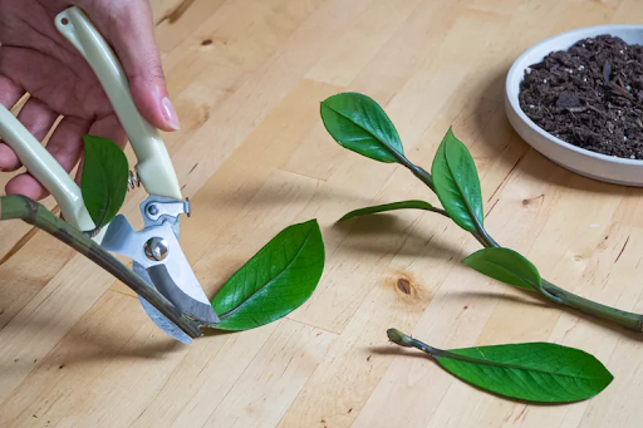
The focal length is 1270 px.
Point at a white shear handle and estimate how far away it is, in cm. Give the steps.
Pixel: (123, 104)
Edges: (68, 9), (173, 197)
Span in the image = sqrt((173 - 68)**2 + (197 - 9)**2) = 215 px
Actual span ~ 10.4 cm
Distance from the camera = focal length * actual span / span in the image = 1270 * 10.4 / 215 = 61.4 cm
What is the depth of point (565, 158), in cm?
68.6
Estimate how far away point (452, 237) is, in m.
0.655
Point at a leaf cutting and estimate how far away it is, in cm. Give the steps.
Pixel: (520, 369)
Edges: (389, 339), (610, 382)
Span in the image = sqrt((610 - 389)**2 + (382 - 339)**2) = 225 px
Actual span ~ 10.2 cm
Distance from the camera = focal length * actual span / span in the image = 1270 * 10.2 / 225 = 57.6 cm
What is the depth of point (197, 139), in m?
0.734
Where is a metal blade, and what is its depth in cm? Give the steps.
Pixel: (172, 265)
Edges: (114, 219), (217, 320)
Span in the image = sqrt((217 - 114)**2 + (320 - 219)**2) = 144 px
Actual span ~ 6.8 cm
Distance from the camera = focal length * actual span / span in the image = 1270 * 6.8 / 144 = 60.0 cm
